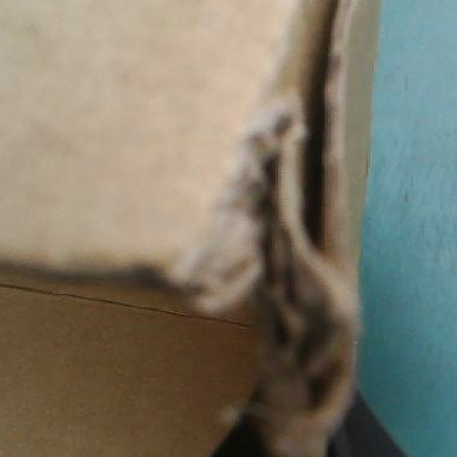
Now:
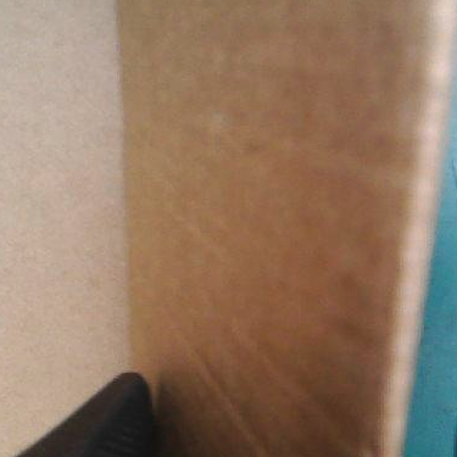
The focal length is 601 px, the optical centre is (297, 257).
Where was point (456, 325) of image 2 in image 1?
[425, 371]
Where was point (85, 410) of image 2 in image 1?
on the gripper
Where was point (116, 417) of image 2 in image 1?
on the gripper
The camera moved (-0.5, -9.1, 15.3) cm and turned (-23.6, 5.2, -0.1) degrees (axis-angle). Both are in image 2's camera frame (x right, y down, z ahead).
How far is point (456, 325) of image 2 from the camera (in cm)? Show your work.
In image 1: (425, 371)
Lens distortion: small
With the camera's turn undone = (425, 371) rotated by (23.6, -5.2, 0.1) degrees = (369, 120)
Shift in y = 120 - 325 = -205 px
Pixels from centre = 120 - 257 = -137 px
Depth = (focal length * move down - pixels from centre * move ahead) / shift = (601 * (-9.1) - (-137) * 15.3) / (-205) = (-5469.1 - (-2096.1)) / (-205) = -3373 / (-205) = 16.5 cm
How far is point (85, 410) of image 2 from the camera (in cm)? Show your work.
In image 1: it moves with the camera, so can't triangulate
Depth ≈ 10.1 cm
